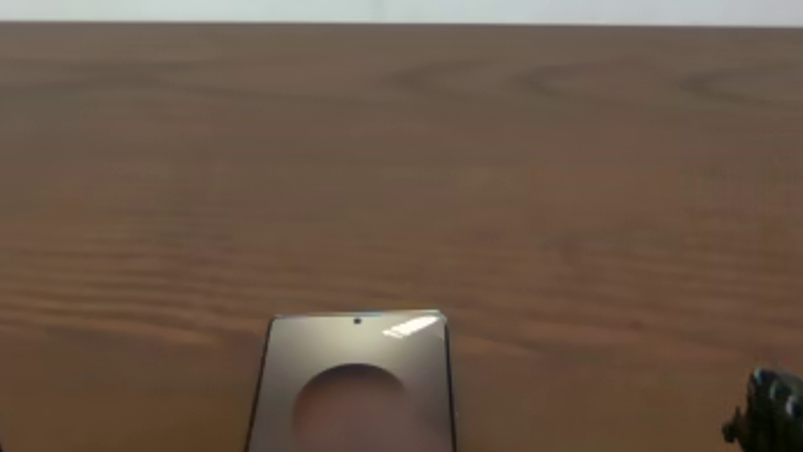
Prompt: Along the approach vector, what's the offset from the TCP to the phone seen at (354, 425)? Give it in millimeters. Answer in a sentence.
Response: I'd say 141 mm.

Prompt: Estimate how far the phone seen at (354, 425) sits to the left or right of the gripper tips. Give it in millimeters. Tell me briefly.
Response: Maybe 12 mm left.

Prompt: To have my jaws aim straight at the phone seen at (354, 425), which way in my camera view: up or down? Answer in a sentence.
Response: Shift down, then it points at the phone seen at (354, 425).

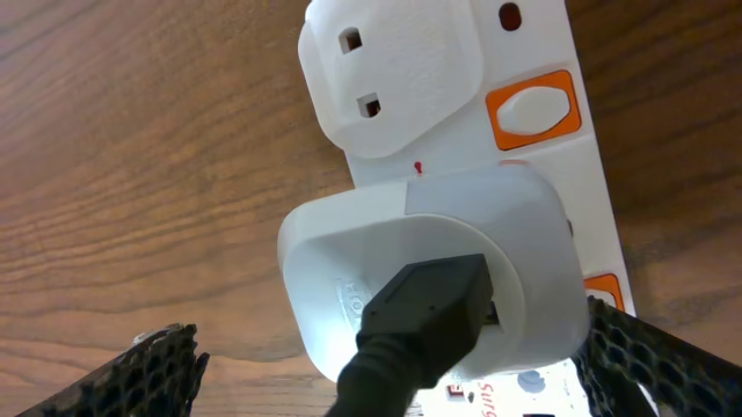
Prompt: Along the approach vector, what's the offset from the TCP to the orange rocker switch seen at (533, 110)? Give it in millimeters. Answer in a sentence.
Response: I'd say 23 mm.

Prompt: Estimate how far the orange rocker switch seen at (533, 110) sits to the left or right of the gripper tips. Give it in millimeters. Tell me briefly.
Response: Maybe 41 mm right.

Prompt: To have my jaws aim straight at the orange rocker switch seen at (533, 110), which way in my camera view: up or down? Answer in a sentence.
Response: Shift up, then it points at the orange rocker switch seen at (533, 110).

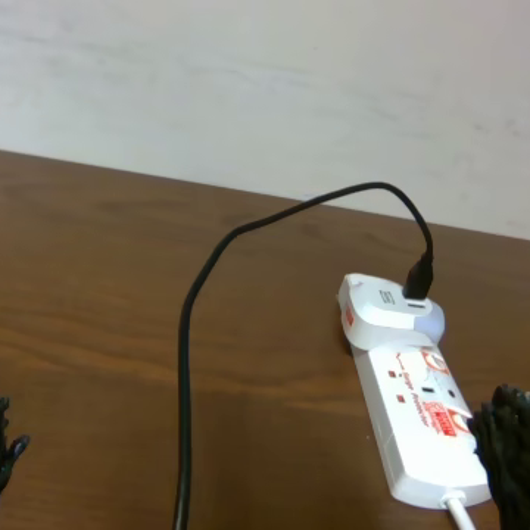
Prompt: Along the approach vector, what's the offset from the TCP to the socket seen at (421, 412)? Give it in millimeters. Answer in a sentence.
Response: I'd say 162 mm.

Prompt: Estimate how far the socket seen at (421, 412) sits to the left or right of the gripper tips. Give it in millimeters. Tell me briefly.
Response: Maybe 118 mm right.

